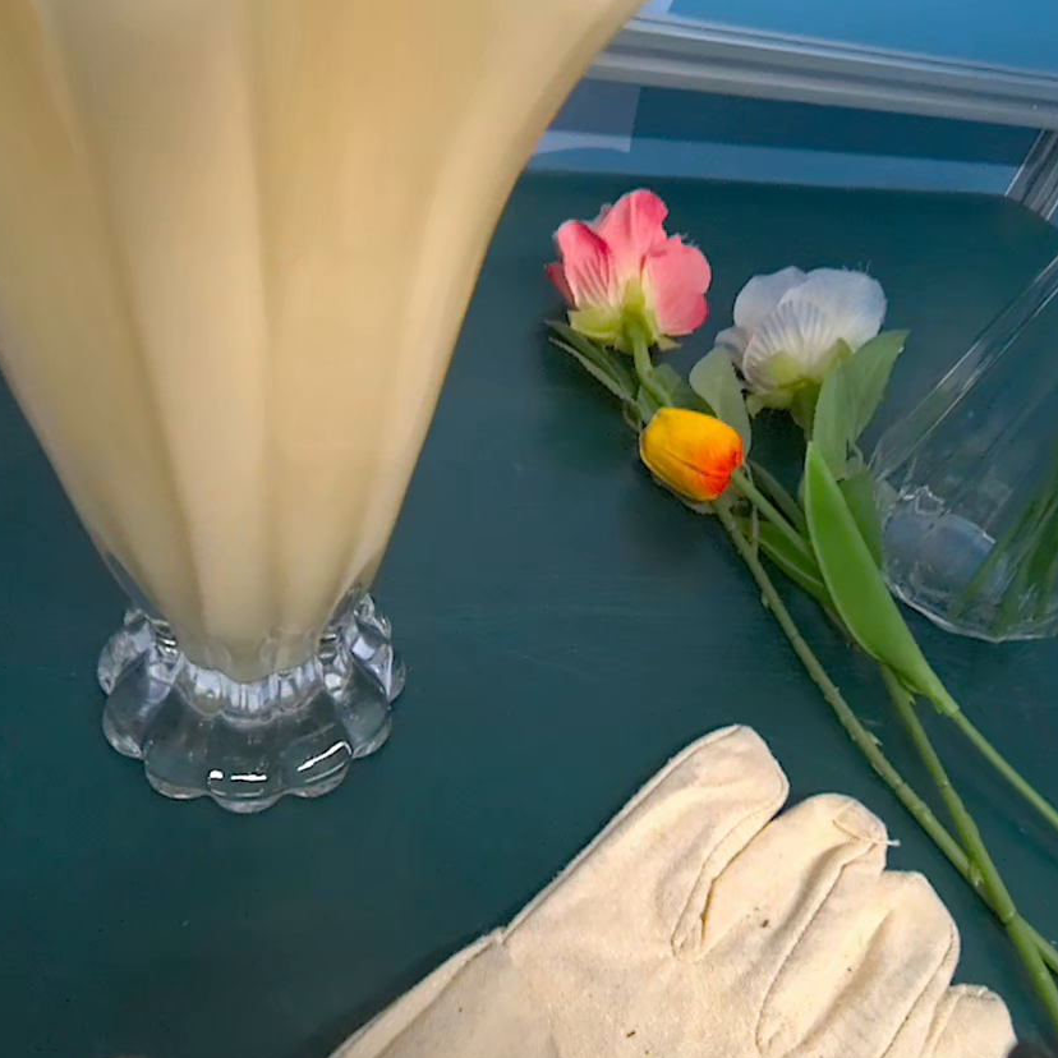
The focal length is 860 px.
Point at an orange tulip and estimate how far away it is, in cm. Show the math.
Location: (689, 444)
Endpoints: (648, 425), (731, 477)
Apparent size = √((731 − 648)² + (477 − 425)²) = 98 px
Physical size ≈ 4.1 cm
Depth = focal length × physical size ÷ apparent size = 860 × 4.1 ÷ 98 = 36.0 cm
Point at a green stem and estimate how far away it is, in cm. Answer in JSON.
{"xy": [961, 721], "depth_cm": 32.9}
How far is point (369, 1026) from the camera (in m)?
0.216
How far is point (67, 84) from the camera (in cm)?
10.1
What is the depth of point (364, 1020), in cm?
22.2
